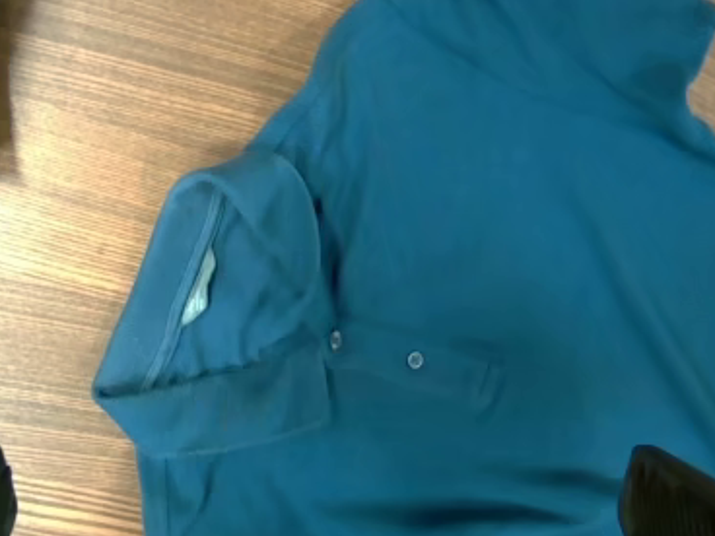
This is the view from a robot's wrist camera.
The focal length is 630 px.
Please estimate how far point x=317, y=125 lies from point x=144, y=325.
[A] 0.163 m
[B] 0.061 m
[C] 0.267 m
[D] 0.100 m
A
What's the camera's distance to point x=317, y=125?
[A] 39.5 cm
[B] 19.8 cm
A
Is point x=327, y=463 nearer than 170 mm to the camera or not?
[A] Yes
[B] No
B
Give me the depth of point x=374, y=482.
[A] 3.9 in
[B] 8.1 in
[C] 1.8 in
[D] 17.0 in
D
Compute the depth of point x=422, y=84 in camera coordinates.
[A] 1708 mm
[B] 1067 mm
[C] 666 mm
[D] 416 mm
D
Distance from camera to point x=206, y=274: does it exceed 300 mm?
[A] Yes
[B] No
A
